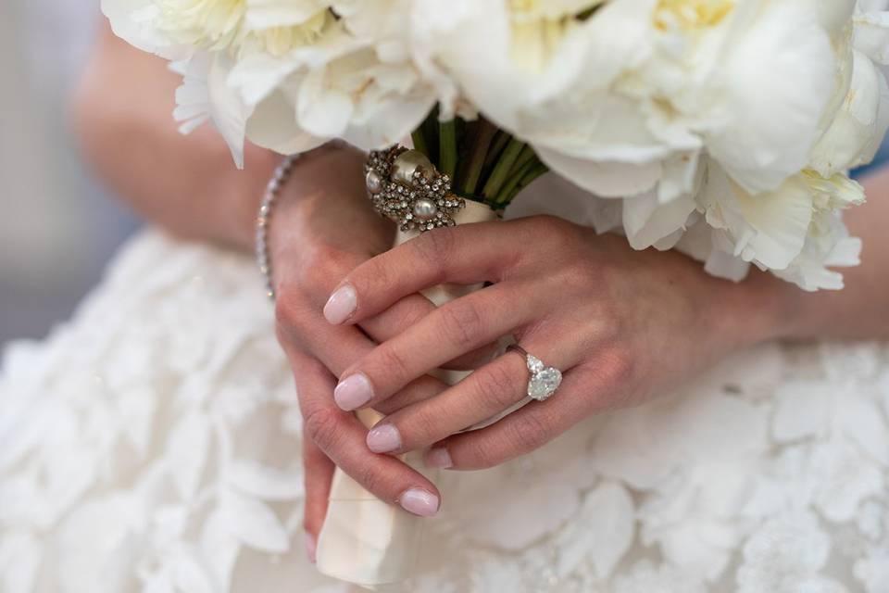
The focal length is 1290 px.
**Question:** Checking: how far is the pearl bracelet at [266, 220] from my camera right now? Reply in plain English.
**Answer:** The pearl bracelet at [266, 220] sits about 53.6 cm away.

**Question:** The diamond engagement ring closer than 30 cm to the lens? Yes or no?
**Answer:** no

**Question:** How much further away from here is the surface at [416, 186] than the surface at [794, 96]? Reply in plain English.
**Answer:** Around 7.2 cm deeper.

